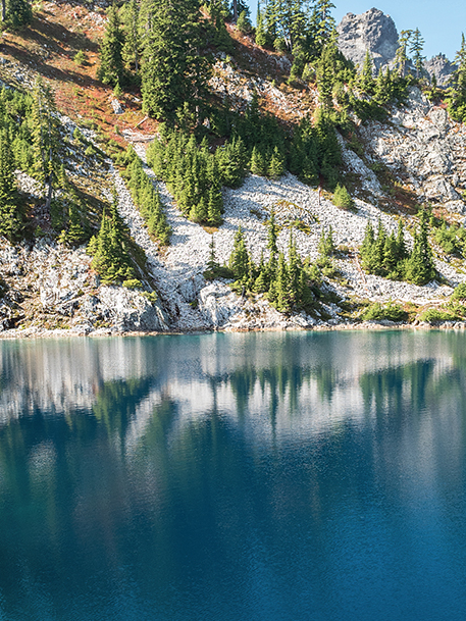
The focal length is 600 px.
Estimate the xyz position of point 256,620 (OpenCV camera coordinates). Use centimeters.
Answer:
(85, 1095, 2008)

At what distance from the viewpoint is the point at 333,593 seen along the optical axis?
22.0 metres

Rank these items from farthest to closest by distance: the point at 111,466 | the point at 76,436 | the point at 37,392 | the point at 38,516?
the point at 37,392, the point at 76,436, the point at 111,466, the point at 38,516

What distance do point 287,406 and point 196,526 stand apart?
2512cm

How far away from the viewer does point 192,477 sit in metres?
34.6

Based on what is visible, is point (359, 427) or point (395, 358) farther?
point (395, 358)

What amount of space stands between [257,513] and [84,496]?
9616 millimetres

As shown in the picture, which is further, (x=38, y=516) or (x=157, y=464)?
(x=157, y=464)

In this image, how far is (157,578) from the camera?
75.1 feet

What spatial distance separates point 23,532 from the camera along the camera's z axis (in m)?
27.0

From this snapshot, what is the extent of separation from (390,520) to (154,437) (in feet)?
62.8

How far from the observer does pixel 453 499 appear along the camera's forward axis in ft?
103

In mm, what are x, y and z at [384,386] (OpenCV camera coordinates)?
(14693, 7674, 58976)

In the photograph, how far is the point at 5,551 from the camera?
25.2 m

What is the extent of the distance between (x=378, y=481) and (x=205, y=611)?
1637cm

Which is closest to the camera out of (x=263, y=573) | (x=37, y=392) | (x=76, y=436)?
(x=263, y=573)

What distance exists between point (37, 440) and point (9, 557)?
17784mm

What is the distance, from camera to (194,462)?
37359 mm

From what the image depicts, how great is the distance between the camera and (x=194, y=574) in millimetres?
23215

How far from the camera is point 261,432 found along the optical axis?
44.3 meters

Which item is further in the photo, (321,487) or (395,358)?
(395,358)

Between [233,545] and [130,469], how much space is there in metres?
11.7

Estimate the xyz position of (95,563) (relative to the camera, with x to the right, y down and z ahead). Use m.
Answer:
(-5.82, 10.74, 24.01)
